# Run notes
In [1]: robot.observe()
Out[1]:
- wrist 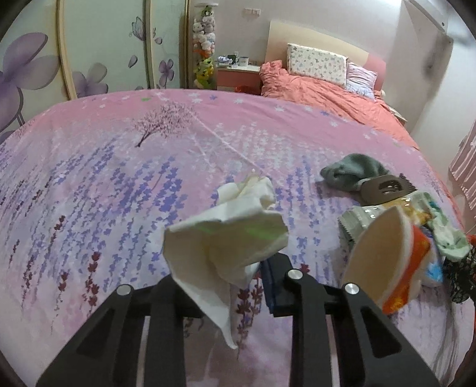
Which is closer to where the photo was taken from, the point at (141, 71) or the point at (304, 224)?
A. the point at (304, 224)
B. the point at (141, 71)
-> A
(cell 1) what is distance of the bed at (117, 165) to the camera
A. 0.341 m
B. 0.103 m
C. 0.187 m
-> C
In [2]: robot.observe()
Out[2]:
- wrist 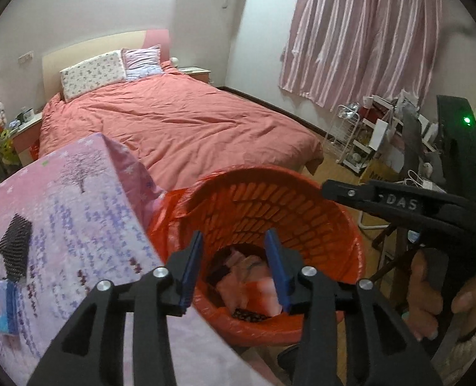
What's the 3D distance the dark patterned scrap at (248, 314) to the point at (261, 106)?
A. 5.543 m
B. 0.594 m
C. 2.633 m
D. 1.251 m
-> D
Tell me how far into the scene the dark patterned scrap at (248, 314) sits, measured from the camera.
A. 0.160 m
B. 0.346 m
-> B
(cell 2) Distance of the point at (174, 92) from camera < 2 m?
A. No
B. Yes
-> B
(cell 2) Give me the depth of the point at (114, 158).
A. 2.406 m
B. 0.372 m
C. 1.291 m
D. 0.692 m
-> B
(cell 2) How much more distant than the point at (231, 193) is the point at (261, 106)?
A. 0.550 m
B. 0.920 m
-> B
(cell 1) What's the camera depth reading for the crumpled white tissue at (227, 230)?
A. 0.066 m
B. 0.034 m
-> A
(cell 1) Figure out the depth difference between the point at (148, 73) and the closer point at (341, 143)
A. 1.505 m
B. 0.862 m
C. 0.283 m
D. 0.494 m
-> B
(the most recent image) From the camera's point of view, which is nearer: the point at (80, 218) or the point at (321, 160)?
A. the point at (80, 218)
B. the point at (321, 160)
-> A
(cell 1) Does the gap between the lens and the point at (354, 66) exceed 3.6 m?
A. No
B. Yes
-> A
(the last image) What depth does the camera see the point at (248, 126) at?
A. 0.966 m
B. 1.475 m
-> A
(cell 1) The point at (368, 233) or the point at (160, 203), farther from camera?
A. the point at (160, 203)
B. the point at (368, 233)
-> A
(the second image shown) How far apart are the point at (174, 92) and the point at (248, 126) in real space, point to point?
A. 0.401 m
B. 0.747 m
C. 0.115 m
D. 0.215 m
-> B
